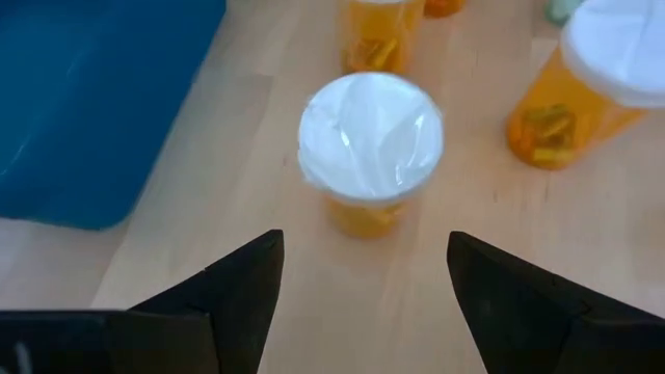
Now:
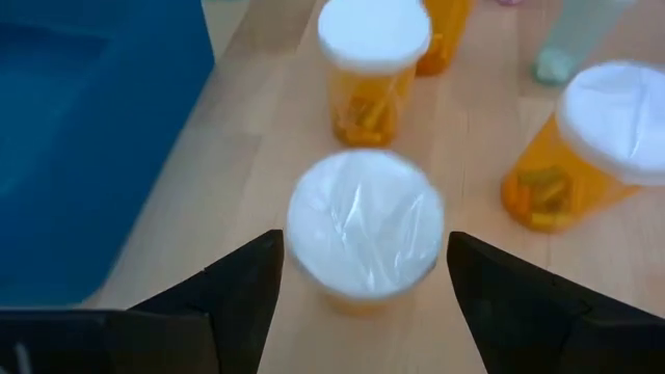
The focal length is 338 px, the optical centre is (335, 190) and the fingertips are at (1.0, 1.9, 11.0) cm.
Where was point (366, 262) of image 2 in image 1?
[369, 171]
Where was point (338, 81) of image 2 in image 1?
[346, 9]
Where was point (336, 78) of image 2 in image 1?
[344, 6]
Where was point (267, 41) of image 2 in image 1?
out of view
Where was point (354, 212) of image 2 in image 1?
[360, 128]
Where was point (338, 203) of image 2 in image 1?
[345, 119]
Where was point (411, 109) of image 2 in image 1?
[421, 48]
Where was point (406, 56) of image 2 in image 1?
out of view
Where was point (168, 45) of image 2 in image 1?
out of view
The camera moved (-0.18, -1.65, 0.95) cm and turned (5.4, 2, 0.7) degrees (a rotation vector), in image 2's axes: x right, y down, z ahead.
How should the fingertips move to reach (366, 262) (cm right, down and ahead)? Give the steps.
Same point in image 1: (369, 171)
Lens distortion: small
With the camera's turn undone = (369, 171) rotated by (-5.4, -2, -0.7) degrees = (357, 203)
Shift in y = 203 - 262 = -59 px
Pixels from centre = 203 - 190 = 13 px
Depth = (focal length × move down - pixels from centre × move ahead) / shift = (338 × (-1.65) - 13 × 0.95) / (-59) = (-557.7 - 12.35) / (-59) = -570.05 / (-59) = 9.7 cm
Right of the camera = (x - centre x) × depth / focal length = (366 - 335) × 9.7 / 338 = 0.9 cm
Down from the camera = (y - centre y) × depth / focal length = (262 - 190) × 9.7 / 338 = 2.1 cm
Offset = (right, down, depth) - fingertips = (0.9, 2.1, 9.7) - (1.0, 1.9, 11.0) = (-0.1, 0.2, -1.3) cm
Would the fingertips close on that exact spot? yes
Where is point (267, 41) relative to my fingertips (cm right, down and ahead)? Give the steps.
Same point in image 1: out of view, so can't triangulate
Estimated depth ≈ 22.9 cm
Right of the camera = (x - centre x) × depth / focal length = (267 - 335) × 22.9 / 338 = -4.6 cm
Down from the camera = (y - centre y) × depth / focal length = (41 - 190) × 22.9 / 338 = -10.1 cm
Offset = (right, down, depth) - fingertips = (-4.6, -10.1, 22.9) - (1.0, 1.9, 11.0) = (-5.6, -12.0, 11.9) cm
Would the fingertips close on that exact spot? no
